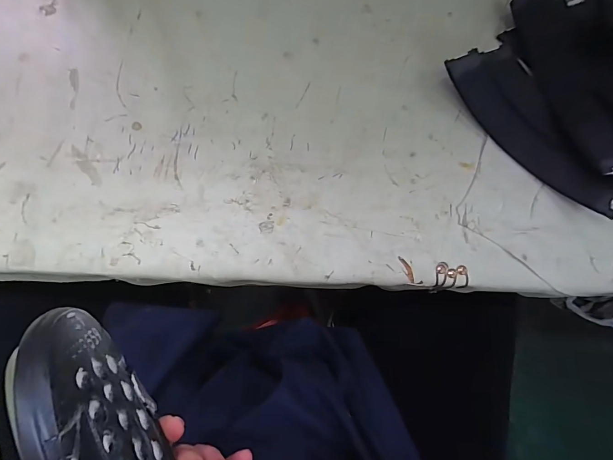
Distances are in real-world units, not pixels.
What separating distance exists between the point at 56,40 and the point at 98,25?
38 millimetres

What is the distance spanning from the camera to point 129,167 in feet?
0.969

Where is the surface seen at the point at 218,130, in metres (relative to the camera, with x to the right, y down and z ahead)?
(-0.078, -0.087, 0.309)

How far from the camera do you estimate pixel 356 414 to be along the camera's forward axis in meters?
0.363

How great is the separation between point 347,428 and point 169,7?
43.8cm

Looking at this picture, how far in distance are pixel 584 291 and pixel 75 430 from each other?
389 mm

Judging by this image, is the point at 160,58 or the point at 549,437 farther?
the point at 549,437

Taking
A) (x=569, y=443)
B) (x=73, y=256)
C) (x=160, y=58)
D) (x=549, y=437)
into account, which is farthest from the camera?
(x=569, y=443)

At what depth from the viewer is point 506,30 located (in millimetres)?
346

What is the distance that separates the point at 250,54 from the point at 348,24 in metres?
0.096

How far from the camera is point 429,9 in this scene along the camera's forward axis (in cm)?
34.8

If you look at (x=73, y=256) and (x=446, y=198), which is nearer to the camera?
(x=73, y=256)

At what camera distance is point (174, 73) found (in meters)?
0.312

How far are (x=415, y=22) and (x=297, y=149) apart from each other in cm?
17.3

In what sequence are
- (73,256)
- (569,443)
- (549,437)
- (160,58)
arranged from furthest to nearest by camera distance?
(569,443)
(549,437)
(160,58)
(73,256)

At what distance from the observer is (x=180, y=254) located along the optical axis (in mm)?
286

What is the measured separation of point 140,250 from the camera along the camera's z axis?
0.932 ft

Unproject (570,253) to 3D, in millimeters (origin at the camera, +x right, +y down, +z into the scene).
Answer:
(238, 22, 317)

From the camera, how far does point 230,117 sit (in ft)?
1.024

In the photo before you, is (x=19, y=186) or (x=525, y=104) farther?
(x=525, y=104)

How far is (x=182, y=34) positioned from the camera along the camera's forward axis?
31.9 centimetres

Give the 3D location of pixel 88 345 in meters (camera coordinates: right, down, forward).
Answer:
(-0.118, 0.062, 0.184)

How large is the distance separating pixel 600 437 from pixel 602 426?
6.6 centimetres
